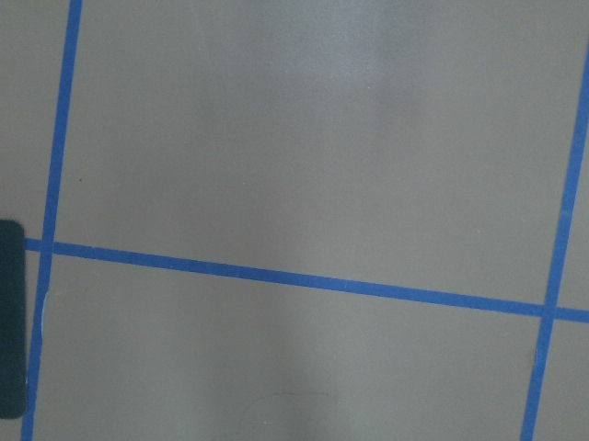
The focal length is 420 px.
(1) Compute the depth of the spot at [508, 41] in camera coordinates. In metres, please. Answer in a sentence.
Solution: Along the camera's viewing axis, the spot at [508, 41] is 0.329 m out.
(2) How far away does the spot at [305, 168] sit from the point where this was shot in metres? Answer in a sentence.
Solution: The spot at [305, 168] lies at roughly 0.337 m from the camera.
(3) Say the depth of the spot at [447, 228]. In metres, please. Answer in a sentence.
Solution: The image puts the spot at [447, 228] at a depth of 0.338 m.
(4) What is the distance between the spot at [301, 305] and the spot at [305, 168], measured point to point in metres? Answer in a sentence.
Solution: The 3D distance between the spot at [301, 305] and the spot at [305, 168] comes to 0.110 m.
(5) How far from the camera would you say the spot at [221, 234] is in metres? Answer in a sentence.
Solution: The camera is separated from the spot at [221, 234] by 0.340 m.
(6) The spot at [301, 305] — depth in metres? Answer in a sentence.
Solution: The range from the camera to the spot at [301, 305] is 0.343 m.
